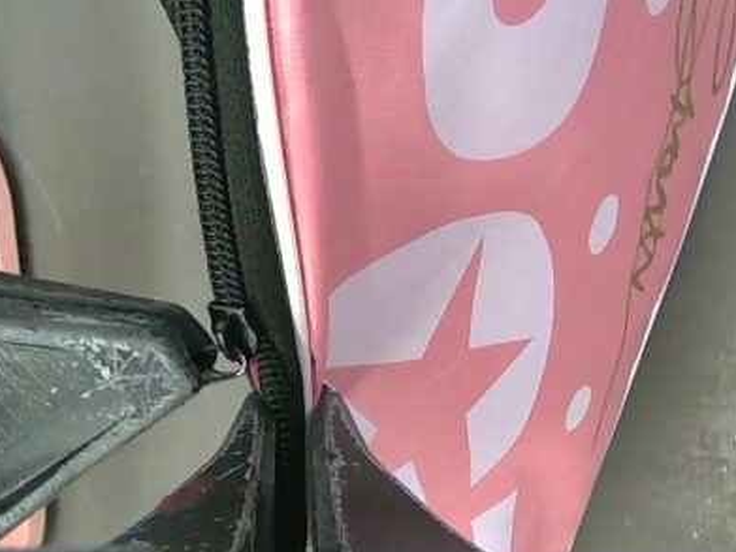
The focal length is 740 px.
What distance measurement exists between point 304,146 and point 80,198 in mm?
467

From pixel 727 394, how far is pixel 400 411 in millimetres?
173

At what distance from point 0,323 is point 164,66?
380 millimetres

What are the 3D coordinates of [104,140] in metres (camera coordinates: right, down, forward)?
(-0.184, -0.095, 0.507)

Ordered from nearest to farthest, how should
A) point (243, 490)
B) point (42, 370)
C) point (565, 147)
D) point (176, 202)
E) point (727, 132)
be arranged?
point (243, 490), point (42, 370), point (565, 147), point (727, 132), point (176, 202)

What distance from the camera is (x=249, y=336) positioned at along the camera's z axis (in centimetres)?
11.9

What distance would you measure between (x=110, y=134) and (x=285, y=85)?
0.43 metres

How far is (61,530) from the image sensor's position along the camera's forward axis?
23.33 inches

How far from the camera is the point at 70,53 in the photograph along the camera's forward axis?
523 millimetres

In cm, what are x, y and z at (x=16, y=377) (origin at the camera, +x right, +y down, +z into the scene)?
(-5.8, 1.7, 11.6)

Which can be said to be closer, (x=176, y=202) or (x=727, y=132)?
(x=727, y=132)

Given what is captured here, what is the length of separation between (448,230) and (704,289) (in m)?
0.17

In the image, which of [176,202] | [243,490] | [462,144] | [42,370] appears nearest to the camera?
[243,490]

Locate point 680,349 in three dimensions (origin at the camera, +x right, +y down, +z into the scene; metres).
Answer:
(0.120, 0.028, 0.290)

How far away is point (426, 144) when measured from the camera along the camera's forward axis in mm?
140

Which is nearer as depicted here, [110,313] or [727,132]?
[110,313]

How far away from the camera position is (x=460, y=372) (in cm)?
17.6

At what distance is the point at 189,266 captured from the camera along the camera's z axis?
462mm

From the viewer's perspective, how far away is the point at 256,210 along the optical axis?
113 millimetres

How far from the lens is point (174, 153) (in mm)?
461

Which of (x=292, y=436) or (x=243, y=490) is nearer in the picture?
(x=243, y=490)

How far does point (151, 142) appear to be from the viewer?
18.69 inches

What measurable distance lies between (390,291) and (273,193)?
0.134 feet
